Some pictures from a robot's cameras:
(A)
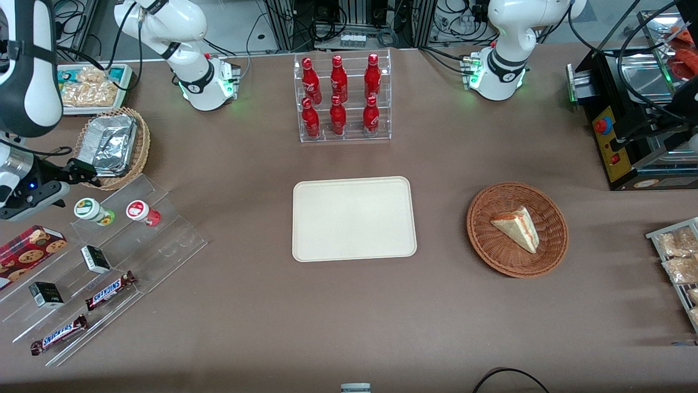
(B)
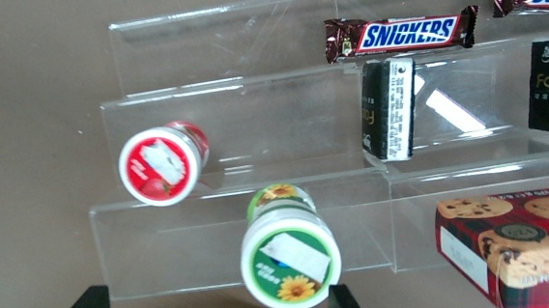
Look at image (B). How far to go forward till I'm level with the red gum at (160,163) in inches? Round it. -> 4 in.
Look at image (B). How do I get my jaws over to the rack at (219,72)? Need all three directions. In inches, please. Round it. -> Left by 1 in / up by 5 in / forward by 11 in.
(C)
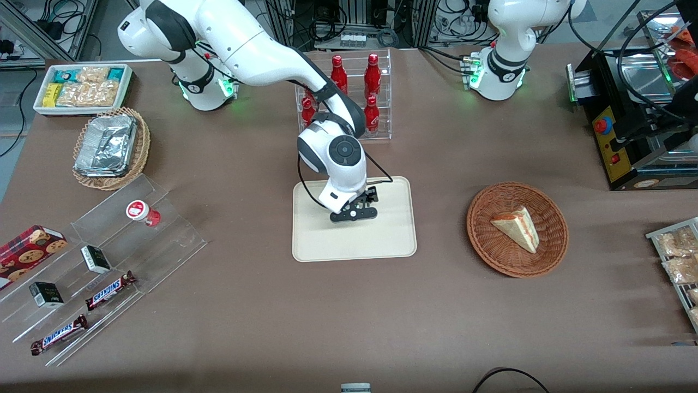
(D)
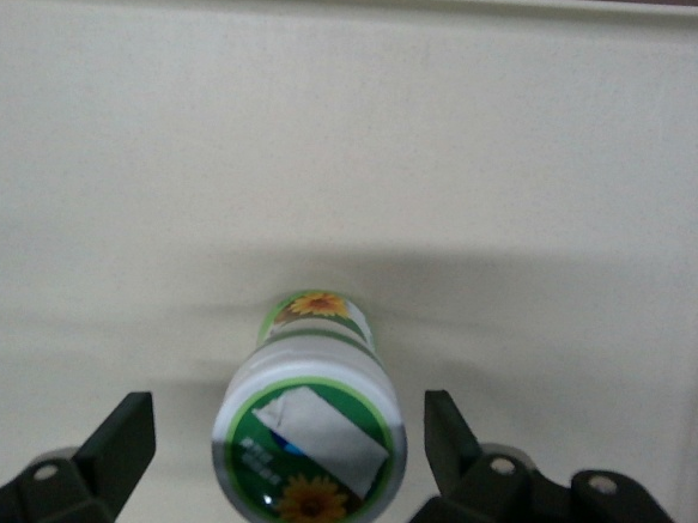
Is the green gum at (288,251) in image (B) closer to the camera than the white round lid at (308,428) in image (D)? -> No.
